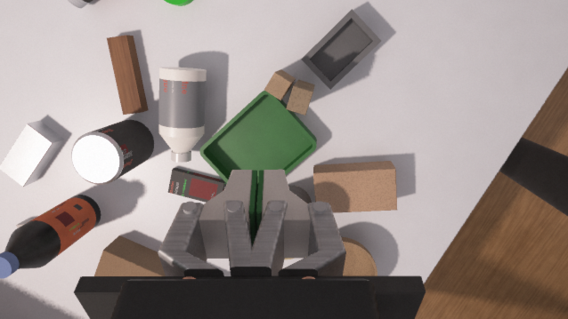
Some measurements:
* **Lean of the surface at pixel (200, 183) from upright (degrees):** 90
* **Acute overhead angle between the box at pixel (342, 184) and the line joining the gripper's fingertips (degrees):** 5
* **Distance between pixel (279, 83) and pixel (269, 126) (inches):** 4.4
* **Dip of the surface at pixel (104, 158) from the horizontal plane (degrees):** 0
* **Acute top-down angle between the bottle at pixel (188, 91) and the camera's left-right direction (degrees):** 86
